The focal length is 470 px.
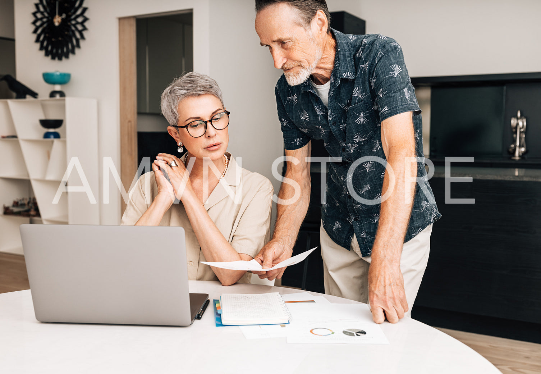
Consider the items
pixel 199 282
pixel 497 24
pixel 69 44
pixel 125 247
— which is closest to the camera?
pixel 125 247

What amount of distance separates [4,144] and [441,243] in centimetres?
412

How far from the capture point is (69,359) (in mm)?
927

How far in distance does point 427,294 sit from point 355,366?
7.39 feet

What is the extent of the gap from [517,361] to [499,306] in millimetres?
372

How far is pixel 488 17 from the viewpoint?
374 centimetres

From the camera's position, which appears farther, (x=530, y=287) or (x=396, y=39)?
(x=396, y=39)

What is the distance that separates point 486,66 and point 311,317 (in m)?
3.39

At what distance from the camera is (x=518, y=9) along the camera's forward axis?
3.63 metres

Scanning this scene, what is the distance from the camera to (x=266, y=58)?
4.38 meters

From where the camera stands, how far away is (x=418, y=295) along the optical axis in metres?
2.99

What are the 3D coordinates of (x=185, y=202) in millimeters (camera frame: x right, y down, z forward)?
(-267, 48, 1472)

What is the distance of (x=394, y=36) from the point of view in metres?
4.09

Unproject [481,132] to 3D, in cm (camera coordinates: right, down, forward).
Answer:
(172, -45, 384)

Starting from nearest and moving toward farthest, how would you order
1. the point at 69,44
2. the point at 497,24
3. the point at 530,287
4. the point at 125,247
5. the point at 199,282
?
the point at 125,247 → the point at 199,282 → the point at 530,287 → the point at 497,24 → the point at 69,44

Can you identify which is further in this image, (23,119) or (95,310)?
(23,119)

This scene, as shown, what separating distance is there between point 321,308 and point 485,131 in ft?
10.4

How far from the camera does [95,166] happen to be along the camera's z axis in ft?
14.3

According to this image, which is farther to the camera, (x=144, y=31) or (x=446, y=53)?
(x=144, y=31)

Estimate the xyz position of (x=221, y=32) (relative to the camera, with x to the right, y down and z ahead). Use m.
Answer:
(-0.39, -1.25, 3.83)

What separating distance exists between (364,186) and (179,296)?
76cm

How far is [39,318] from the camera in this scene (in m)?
1.08

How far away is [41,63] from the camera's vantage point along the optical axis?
15.2 feet
